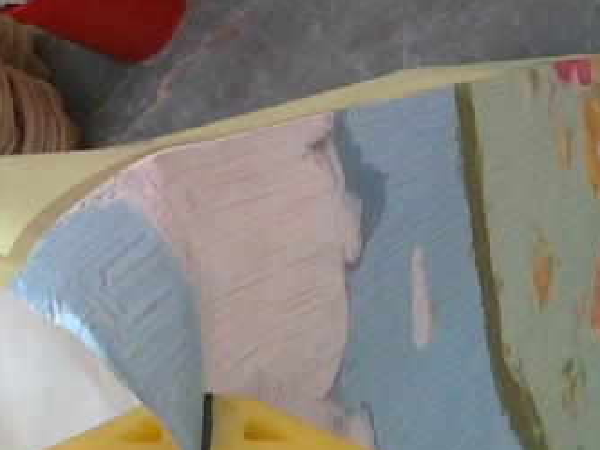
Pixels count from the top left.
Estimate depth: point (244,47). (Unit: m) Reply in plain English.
The estimated depth of point (244,47) from the camera is 0.464 m.
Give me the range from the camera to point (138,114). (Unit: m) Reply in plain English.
Seen from the camera, point (138,114) lies at a depth of 0.505 m.
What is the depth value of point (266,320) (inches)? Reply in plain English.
The range from the camera to point (266,320) is 4.5 in.
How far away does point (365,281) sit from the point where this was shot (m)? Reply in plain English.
The depth of point (365,281) is 0.139 m.
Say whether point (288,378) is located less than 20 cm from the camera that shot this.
Yes
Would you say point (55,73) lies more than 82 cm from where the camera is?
No
